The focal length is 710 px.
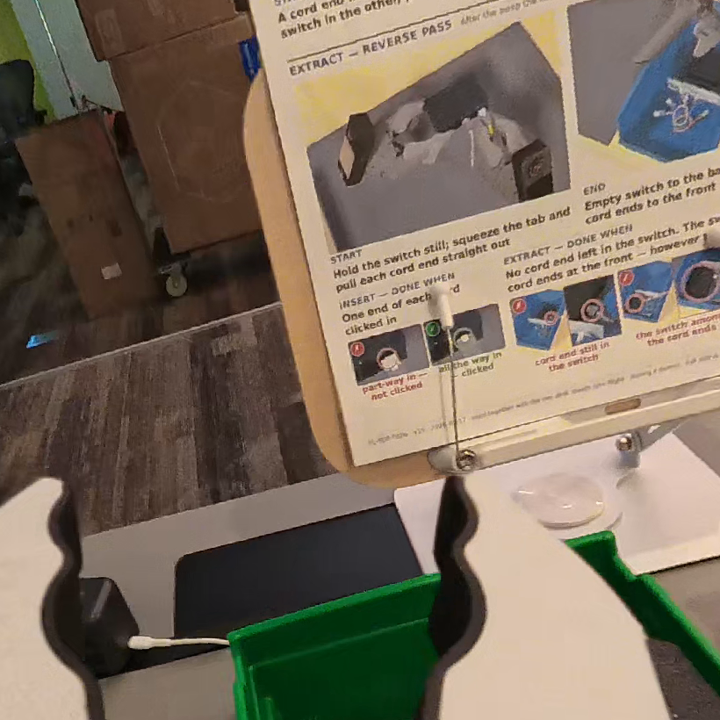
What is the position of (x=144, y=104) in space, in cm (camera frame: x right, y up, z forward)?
(-83.2, 91.2, 286.0)

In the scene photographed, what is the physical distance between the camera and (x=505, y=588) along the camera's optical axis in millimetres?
96

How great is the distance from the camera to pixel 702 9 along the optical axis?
1.340ft

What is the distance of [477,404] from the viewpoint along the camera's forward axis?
0.403m

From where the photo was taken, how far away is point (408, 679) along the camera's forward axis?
386mm

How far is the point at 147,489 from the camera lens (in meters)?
1.947

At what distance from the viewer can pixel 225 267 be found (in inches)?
138.20

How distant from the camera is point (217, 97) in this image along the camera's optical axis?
292.5 cm

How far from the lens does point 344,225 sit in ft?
1.287

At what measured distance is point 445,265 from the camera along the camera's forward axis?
40.2 cm
